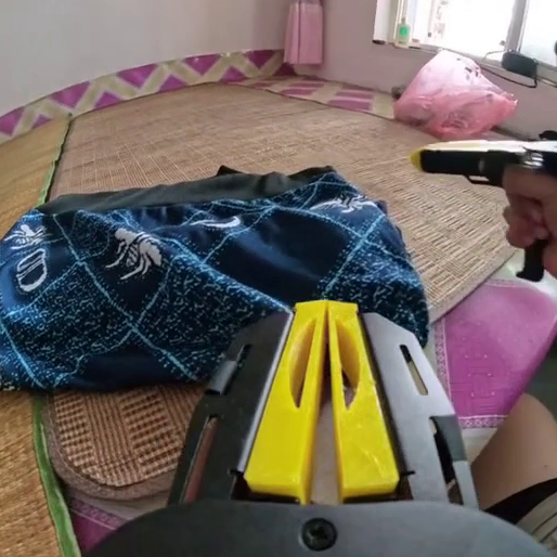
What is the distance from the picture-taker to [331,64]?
1.459 m

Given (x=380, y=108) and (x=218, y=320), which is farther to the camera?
(x=380, y=108)

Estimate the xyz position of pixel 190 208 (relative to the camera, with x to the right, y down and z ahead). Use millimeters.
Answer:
(-107, -84, 359)

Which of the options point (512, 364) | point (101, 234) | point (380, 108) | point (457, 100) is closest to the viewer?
point (512, 364)

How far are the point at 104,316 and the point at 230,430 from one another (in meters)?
0.210

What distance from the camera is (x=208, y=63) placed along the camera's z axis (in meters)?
1.490

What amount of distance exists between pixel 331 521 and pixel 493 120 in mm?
980

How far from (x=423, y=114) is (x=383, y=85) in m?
0.742

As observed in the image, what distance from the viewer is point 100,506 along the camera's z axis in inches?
5.73

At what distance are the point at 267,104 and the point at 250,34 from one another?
1035 millimetres

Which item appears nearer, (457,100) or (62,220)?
(62,220)

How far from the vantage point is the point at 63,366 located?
0.210 meters

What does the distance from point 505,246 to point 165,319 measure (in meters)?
0.406

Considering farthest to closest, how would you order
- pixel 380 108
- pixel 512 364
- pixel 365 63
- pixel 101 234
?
pixel 365 63
pixel 380 108
pixel 101 234
pixel 512 364

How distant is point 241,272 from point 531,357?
271mm

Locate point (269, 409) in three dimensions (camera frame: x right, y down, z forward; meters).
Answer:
(-0.003, 0.034, 0.077)

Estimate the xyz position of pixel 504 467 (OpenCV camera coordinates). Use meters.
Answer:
(0.248, 0.213, 0.239)

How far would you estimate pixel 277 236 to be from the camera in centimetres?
26.8

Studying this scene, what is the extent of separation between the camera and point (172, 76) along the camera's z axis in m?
1.437

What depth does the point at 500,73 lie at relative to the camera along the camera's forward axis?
2.647ft

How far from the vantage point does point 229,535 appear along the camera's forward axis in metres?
0.043

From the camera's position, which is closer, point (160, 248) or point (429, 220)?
point (160, 248)

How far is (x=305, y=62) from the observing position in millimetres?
1483
